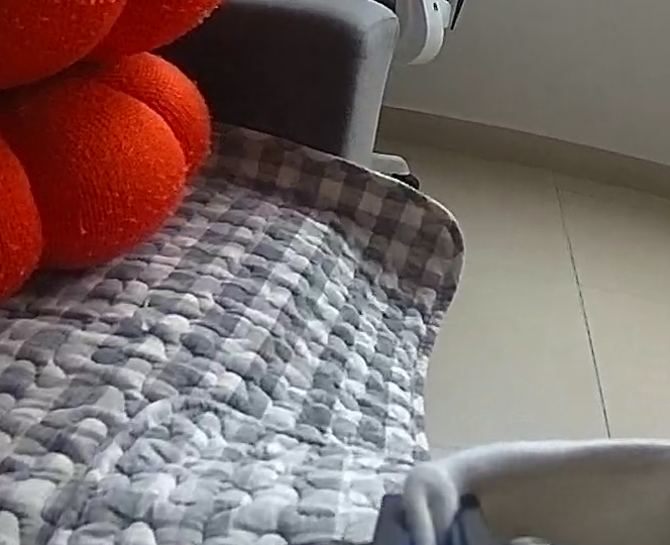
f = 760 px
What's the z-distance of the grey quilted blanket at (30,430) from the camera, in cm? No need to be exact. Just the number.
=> 29
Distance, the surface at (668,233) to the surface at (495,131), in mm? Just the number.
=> 571
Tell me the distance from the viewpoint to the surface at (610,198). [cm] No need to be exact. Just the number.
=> 192
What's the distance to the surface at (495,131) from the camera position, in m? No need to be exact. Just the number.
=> 2.06
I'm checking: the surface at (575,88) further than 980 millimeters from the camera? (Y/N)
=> Y
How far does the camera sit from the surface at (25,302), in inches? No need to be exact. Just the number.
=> 15
